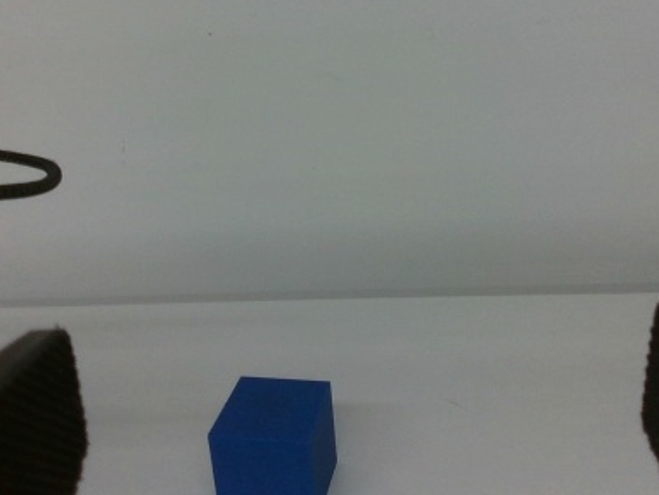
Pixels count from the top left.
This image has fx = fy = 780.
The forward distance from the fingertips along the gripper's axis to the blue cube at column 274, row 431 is 8.5 inches.
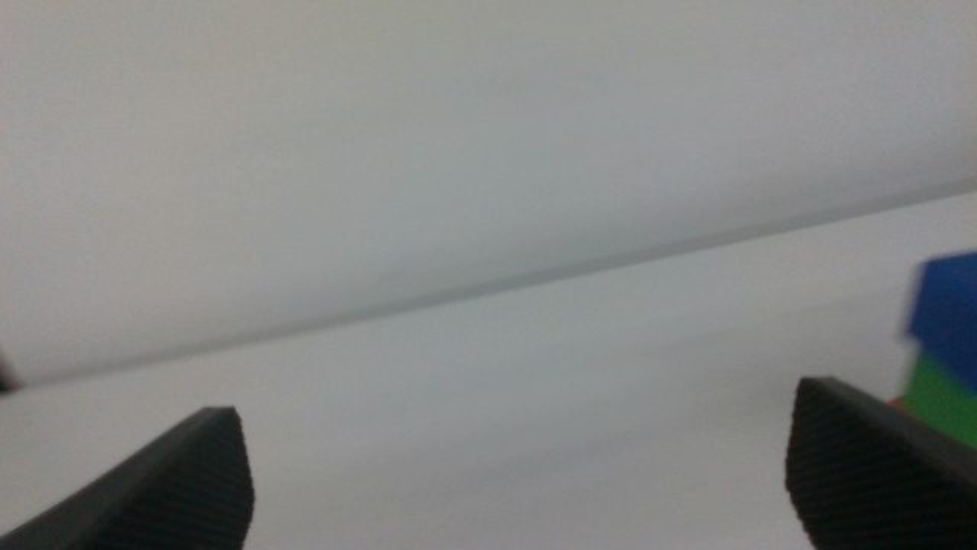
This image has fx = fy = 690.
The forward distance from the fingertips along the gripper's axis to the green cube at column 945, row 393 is 8.4 inches.
